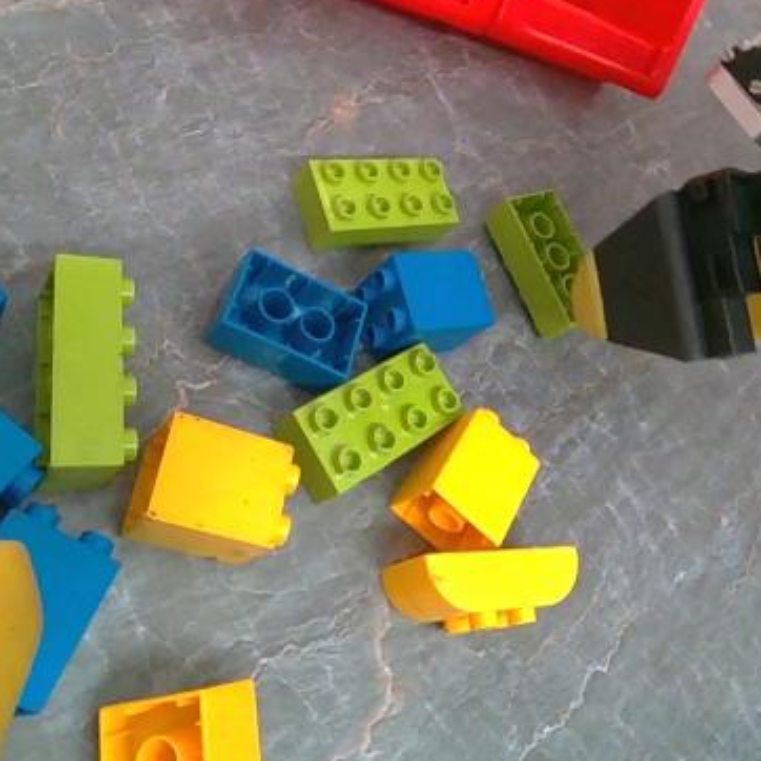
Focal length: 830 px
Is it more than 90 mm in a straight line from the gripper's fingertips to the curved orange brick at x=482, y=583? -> Yes.
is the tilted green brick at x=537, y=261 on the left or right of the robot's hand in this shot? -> Right.
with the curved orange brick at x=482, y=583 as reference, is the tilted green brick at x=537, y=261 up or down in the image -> Up.
